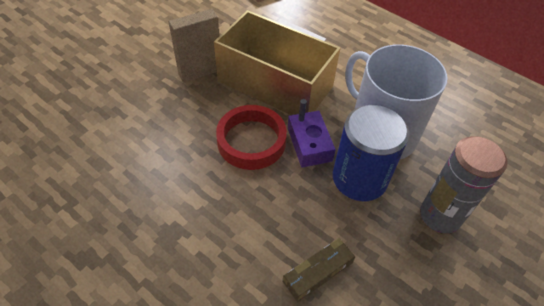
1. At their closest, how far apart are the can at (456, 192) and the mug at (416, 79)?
6.8 centimeters
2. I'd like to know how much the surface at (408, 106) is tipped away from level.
90 degrees
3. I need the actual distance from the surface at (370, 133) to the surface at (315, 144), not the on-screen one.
10.7 centimeters
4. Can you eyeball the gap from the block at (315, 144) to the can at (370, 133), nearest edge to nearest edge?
0.7 centimeters
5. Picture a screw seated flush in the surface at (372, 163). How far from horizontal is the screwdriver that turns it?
0 degrees
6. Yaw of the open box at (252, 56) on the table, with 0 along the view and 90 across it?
61 degrees
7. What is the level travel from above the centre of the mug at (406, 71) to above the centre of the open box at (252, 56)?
18.4 centimeters
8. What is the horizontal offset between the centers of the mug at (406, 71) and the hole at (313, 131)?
10.8 centimeters
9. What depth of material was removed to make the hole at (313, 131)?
0.6 centimeters
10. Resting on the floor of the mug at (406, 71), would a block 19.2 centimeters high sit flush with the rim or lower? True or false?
false
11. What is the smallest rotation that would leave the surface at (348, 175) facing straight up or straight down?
90 degrees
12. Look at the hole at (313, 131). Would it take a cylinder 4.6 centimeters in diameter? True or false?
false
